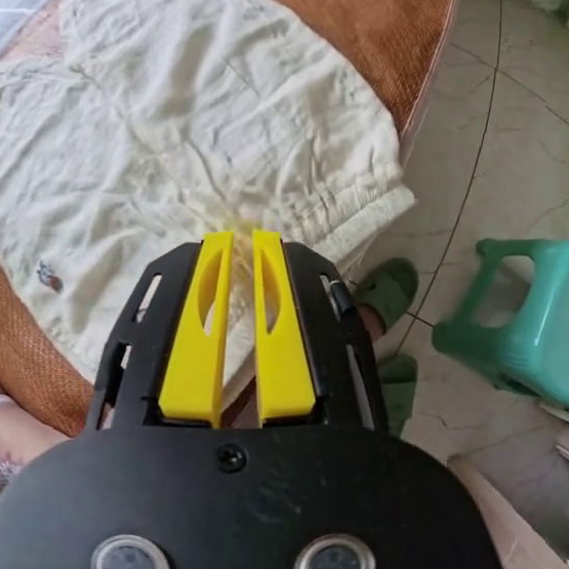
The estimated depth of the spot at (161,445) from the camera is 49 mm.
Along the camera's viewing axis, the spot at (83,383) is 197 mm out.
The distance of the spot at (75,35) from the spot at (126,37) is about 111 mm.
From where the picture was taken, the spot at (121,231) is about 197 mm away.
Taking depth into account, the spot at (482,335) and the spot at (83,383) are 653 mm apart.
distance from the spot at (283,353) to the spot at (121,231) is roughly 184 mm
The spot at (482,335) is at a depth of 518 mm.
